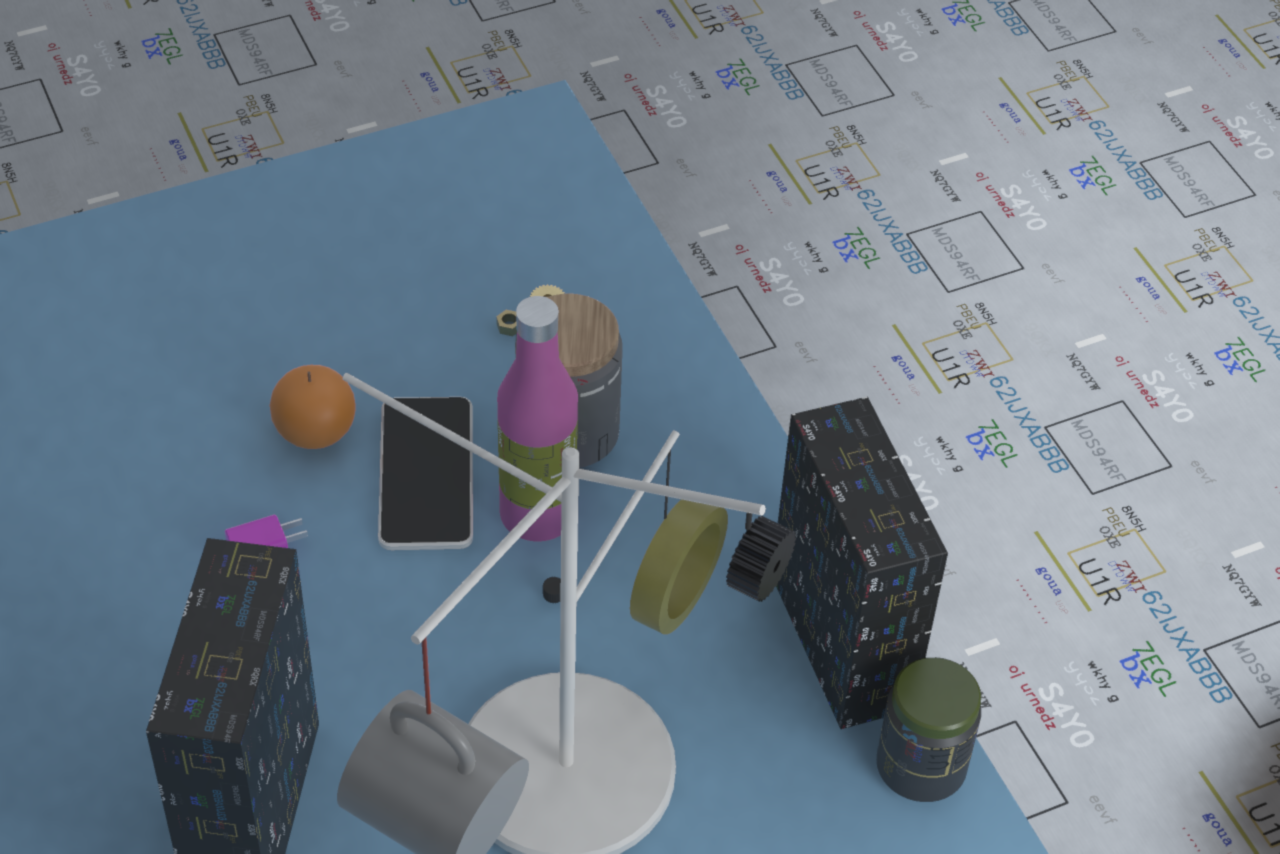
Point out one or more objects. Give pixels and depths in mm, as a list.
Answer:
- box [236, 705]: 1502 mm
- jar [929, 729]: 1646 mm

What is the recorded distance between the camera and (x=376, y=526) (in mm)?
1864

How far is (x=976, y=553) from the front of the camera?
296.3 cm

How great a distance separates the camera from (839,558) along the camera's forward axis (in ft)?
5.454

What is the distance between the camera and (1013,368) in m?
3.164

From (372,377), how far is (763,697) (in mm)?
438

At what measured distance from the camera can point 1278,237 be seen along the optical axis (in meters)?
3.338

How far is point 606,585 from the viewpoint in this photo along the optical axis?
1834 millimetres

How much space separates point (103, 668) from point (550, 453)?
0.368 metres

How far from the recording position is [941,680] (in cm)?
166.9

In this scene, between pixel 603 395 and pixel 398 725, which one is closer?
pixel 398 725

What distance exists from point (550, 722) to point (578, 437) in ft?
0.812

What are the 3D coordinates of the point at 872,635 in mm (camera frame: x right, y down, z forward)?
(163, 146, 1670)

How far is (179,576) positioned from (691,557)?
39.8cm

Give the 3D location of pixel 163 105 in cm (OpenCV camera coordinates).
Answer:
(-68.7, -46.3, 344.1)

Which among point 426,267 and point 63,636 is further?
point 426,267

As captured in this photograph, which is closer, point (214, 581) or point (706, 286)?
point (214, 581)

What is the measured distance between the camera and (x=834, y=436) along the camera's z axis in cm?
168.4
